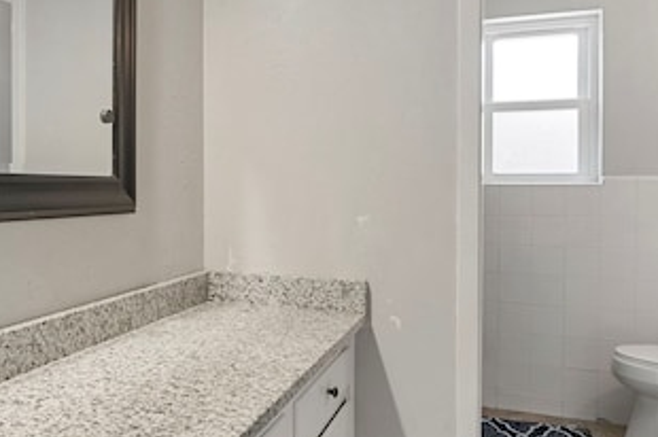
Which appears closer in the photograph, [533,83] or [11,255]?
[11,255]

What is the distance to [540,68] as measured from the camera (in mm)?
3568

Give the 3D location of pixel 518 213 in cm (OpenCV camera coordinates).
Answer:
(97, -4, 345)

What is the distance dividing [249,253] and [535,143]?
2.15 meters

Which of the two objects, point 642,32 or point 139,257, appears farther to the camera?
point 642,32

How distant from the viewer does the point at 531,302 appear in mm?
3440

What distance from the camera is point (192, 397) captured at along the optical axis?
115cm

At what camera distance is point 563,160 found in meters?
3.56

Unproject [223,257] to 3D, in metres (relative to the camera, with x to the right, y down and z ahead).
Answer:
(-0.37, 0.13, 2.06)

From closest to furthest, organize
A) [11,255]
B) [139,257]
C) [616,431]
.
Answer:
[11,255]
[139,257]
[616,431]

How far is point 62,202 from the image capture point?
1.34m

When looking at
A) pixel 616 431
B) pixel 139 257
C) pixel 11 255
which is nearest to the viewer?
pixel 11 255

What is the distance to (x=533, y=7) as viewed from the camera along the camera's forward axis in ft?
11.1

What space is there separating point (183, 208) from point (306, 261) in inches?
16.9

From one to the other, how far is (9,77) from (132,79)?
442mm

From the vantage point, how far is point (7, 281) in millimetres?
1202

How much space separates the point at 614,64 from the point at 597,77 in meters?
0.11

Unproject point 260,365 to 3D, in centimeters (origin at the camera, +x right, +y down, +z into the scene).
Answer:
(-16, 32, 136)

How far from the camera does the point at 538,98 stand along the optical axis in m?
3.58

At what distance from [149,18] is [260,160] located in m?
0.58

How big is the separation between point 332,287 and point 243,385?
0.76 m

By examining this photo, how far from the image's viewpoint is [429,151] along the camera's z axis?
1.87m

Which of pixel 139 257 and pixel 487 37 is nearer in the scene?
pixel 139 257
